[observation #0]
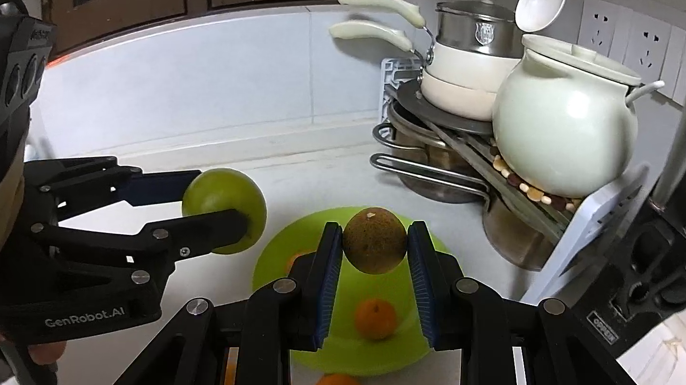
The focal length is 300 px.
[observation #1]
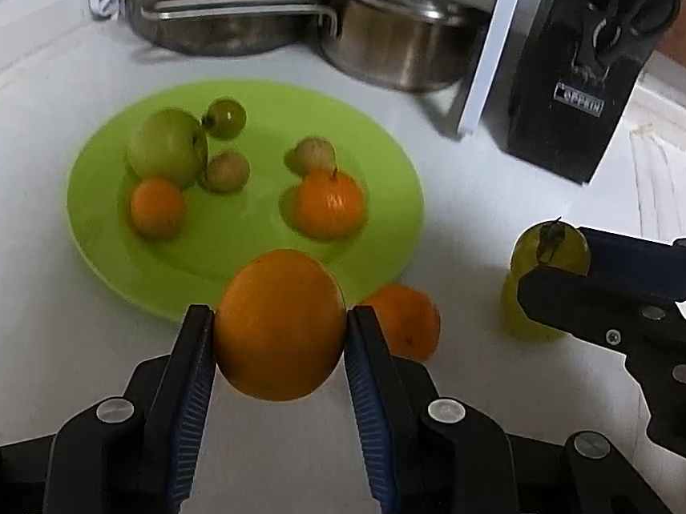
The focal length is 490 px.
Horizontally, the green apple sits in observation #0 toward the left.
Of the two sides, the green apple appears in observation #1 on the left.
